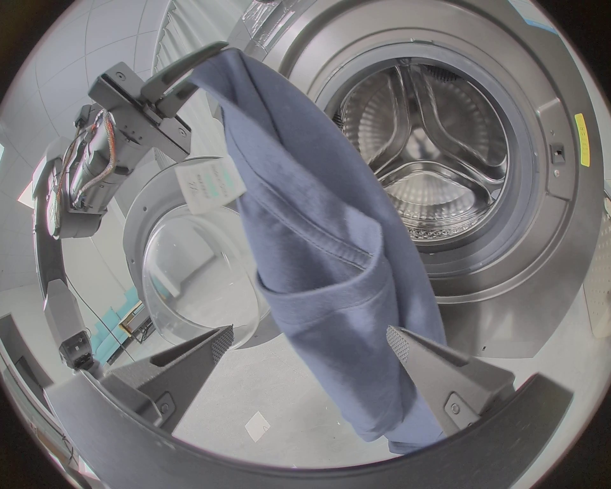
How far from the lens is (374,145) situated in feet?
1.386

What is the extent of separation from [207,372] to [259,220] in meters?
0.089

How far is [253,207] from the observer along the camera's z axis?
8.6 centimetres

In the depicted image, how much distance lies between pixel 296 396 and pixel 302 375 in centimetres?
7.8

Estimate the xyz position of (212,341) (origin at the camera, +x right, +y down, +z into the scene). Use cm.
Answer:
(-5.1, 5.2, 7.4)

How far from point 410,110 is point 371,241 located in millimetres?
438

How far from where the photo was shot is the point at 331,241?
95 millimetres

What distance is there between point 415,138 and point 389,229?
0.409m

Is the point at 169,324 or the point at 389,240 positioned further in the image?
the point at 169,324

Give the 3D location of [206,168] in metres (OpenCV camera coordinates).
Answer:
(-0.055, -0.042, 0.078)

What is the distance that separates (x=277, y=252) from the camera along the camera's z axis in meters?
0.091

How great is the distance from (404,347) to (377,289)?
3.7 cm

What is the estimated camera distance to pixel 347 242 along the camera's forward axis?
0.096 m

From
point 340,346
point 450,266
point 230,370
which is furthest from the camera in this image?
point 230,370

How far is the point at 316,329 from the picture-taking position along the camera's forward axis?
99mm

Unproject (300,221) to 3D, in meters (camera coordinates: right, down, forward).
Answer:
(-0.003, -0.013, 0.090)

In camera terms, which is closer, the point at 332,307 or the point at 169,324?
the point at 332,307

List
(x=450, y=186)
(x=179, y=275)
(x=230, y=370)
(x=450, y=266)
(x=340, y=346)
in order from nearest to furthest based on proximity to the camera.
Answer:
(x=340, y=346)
(x=450, y=266)
(x=179, y=275)
(x=450, y=186)
(x=230, y=370)

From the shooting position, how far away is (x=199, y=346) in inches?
2.47

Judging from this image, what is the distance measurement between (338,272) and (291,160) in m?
0.069

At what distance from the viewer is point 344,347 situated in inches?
4.24

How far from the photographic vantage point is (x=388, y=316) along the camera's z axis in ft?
0.351

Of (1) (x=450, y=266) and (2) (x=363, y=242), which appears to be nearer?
(2) (x=363, y=242)
